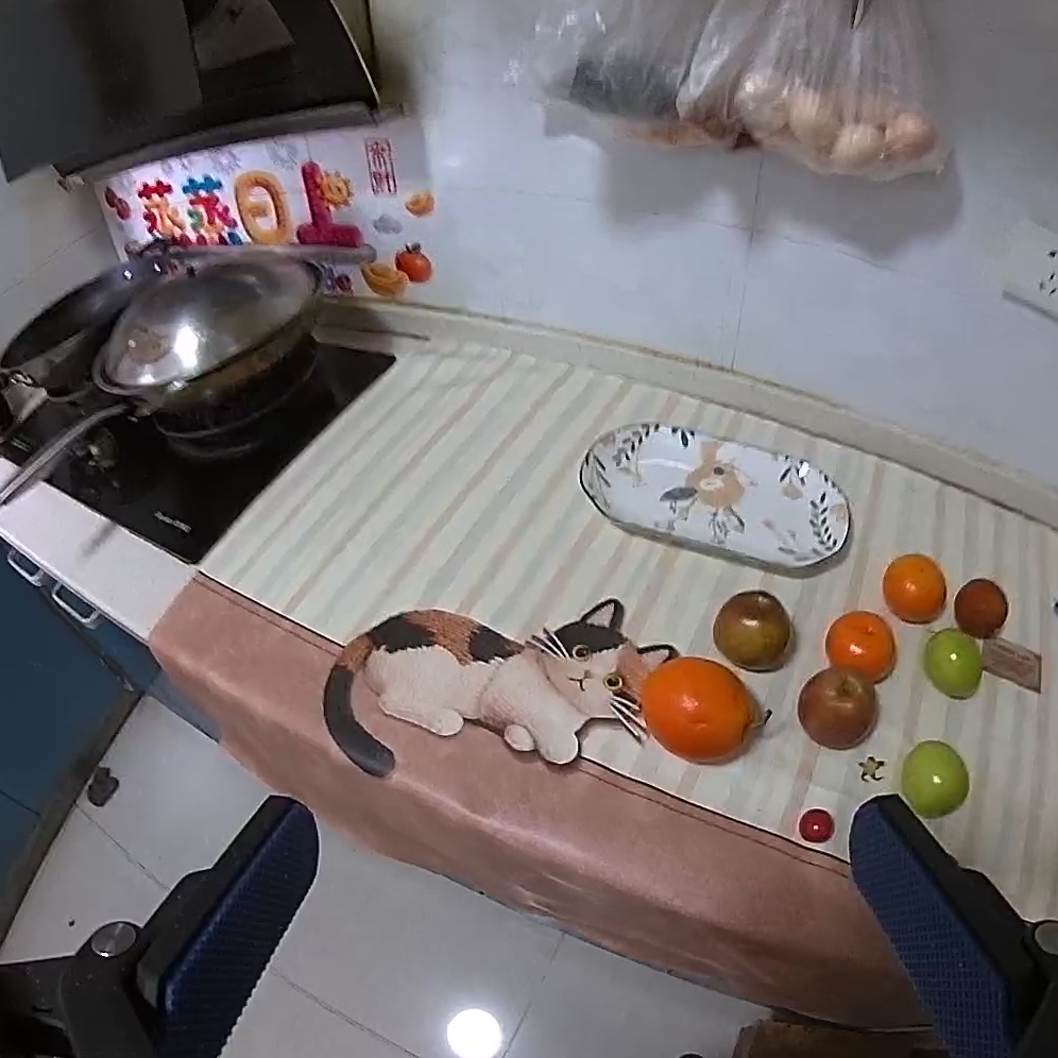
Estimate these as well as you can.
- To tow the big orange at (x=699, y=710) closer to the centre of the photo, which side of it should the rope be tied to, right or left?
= left
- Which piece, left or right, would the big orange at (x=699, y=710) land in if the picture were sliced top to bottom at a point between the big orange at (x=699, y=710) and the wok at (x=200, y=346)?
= right
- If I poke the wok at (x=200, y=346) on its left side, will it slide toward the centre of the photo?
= yes
